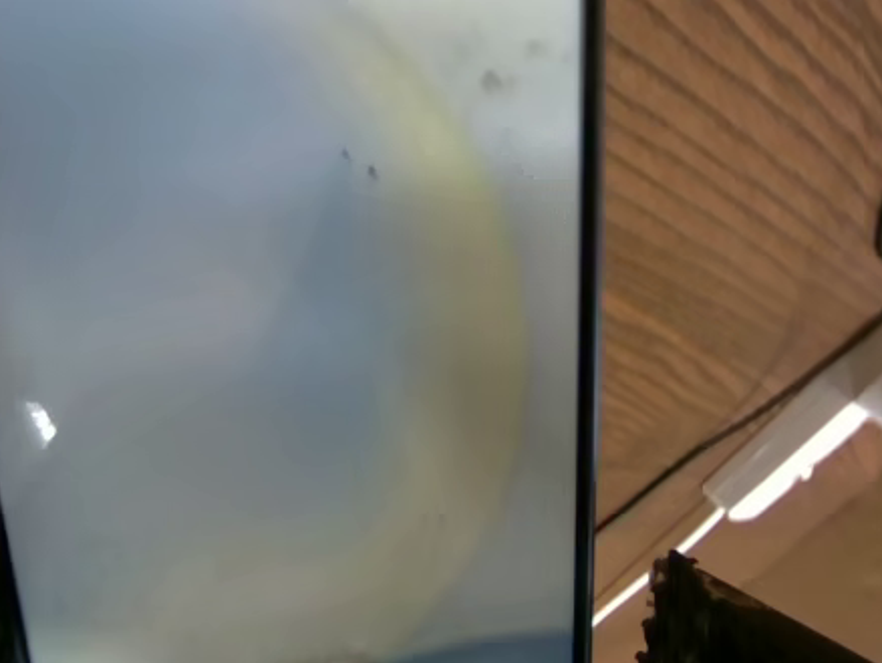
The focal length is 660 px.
### To center the phone on the gripper's axis, what sideways and vertical motion is required?
left by 0.8 cm, up by 5.8 cm

